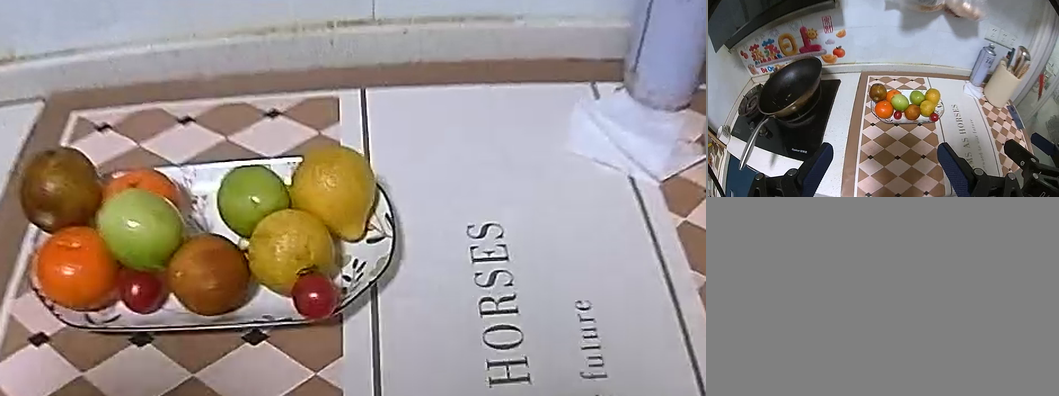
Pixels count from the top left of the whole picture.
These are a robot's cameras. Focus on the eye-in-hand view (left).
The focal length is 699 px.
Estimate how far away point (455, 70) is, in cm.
65.2
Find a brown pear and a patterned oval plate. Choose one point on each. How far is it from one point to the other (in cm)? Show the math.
Brown pear: at (60, 186), depth ≈ 48.6 cm
Patterned oval plate: at (387, 245), depth ≈ 49.0 cm
Gap across the image ≈ 24.0 cm
Depth gap = 49.0 - 48.6 = 0.4 cm
Distance = √(gap across the image² + depth gap²) = √(24.0² + 0.4²) = 24.0 cm
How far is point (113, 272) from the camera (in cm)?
47.8
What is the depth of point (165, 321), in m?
0.483
